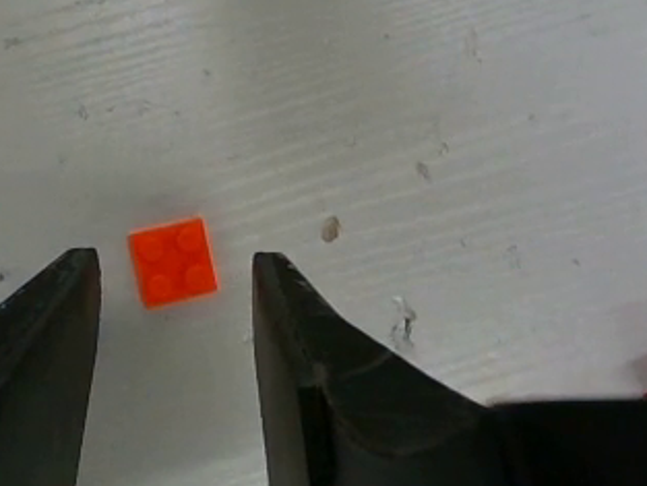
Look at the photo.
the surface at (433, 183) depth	183 millimetres
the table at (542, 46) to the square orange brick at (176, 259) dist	96 millimetres
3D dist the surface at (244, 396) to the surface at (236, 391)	2 millimetres
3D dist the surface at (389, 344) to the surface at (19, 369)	106 millimetres
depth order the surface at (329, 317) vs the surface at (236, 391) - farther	the surface at (236, 391)
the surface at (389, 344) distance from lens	182 millimetres
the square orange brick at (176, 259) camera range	168 millimetres
